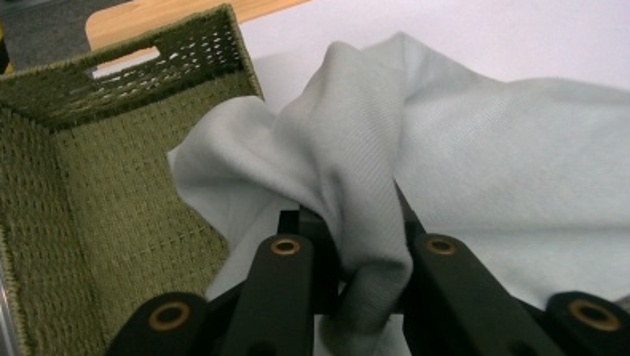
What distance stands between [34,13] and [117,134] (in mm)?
1079

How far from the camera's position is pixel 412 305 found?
0.073 metres

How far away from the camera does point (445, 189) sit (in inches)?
5.47

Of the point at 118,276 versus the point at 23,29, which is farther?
the point at 23,29

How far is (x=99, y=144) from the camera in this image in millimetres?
414

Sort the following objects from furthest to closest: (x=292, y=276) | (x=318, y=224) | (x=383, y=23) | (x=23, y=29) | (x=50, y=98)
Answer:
(x=23, y=29) → (x=383, y=23) → (x=50, y=98) → (x=318, y=224) → (x=292, y=276)

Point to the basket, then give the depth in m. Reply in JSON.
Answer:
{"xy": [90, 165], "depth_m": 0.410}

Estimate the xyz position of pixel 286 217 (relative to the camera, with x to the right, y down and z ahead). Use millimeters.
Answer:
(-8, 10, 91)

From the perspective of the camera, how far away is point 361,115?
0.085 meters

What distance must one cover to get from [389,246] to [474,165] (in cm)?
8.9

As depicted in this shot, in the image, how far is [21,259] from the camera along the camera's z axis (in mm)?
298

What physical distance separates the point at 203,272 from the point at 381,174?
1.212ft

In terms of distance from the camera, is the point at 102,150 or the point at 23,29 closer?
the point at 102,150

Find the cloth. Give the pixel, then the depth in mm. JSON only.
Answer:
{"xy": [369, 221], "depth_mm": 74}

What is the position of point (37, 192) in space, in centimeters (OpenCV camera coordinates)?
(-28.7, 1.5, 34.9)

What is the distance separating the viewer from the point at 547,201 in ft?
0.470

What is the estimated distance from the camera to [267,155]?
9.8 centimetres

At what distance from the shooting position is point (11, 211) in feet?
1.004

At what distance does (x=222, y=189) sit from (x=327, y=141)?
68 mm
